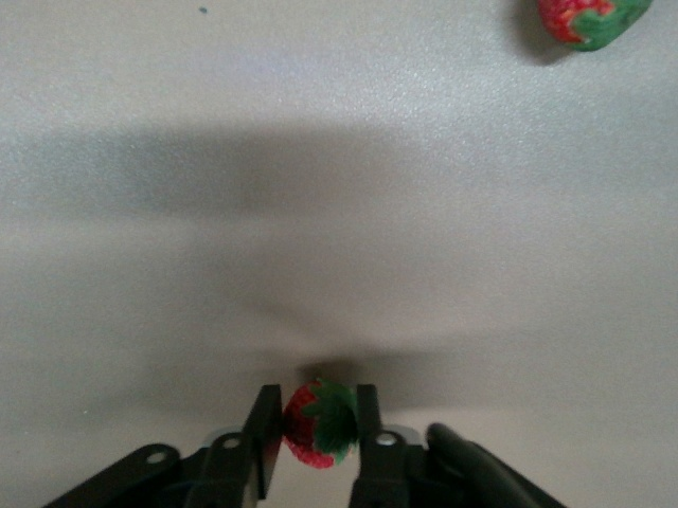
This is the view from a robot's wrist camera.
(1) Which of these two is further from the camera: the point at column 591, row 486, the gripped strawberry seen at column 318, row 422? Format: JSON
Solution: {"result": "point at column 591, row 486"}
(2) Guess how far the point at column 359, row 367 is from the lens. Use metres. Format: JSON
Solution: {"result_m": 0.167}
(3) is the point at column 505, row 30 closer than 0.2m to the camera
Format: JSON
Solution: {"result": true}
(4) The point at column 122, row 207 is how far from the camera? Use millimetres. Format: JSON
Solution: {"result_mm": 150}
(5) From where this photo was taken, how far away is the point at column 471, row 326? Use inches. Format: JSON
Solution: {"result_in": 6.3}
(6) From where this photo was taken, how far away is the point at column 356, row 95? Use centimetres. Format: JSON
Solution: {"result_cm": 13.8}
